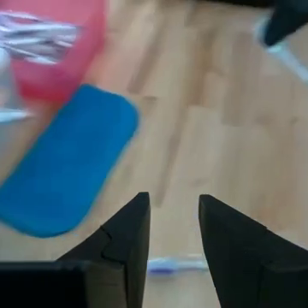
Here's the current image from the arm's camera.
Operator: Along the gripper's pointing direction, how far is the fingertip plane from the toothbrush at (168, 265)?
Robot: roughly 4.2 inches
